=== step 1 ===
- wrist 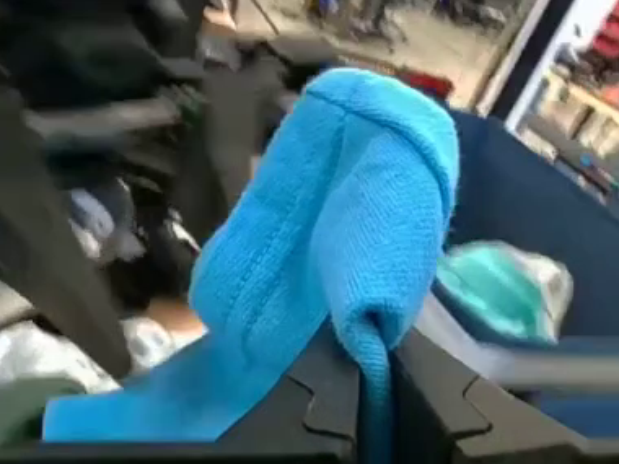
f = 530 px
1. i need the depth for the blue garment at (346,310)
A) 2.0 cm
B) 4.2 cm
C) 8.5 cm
C) 8.5 cm
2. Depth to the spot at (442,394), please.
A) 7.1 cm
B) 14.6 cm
A) 7.1 cm
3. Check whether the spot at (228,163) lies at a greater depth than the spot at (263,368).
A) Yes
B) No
A) Yes
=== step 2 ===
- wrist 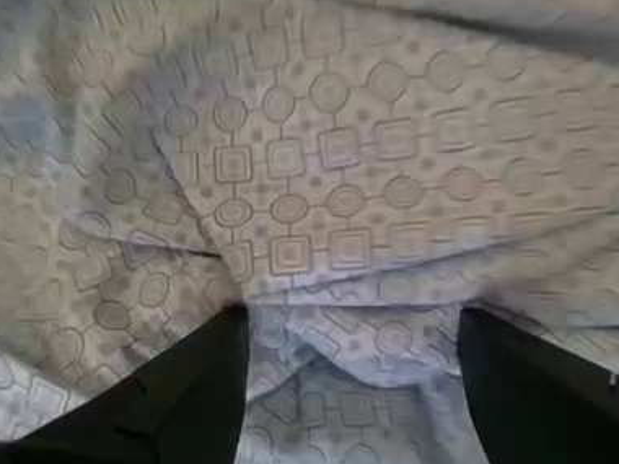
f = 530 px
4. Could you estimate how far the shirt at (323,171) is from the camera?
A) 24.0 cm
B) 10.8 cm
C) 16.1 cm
B) 10.8 cm
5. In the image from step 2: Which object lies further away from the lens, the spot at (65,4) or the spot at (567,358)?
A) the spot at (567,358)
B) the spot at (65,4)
B) the spot at (65,4)
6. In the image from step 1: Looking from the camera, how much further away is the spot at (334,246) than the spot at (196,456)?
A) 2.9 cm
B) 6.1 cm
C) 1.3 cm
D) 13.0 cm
B) 6.1 cm
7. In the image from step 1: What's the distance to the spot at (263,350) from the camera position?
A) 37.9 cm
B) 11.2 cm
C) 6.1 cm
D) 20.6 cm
B) 11.2 cm
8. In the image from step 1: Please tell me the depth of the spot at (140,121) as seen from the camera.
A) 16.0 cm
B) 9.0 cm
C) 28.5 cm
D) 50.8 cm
A) 16.0 cm
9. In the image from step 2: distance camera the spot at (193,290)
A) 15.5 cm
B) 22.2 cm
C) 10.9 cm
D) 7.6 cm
C) 10.9 cm
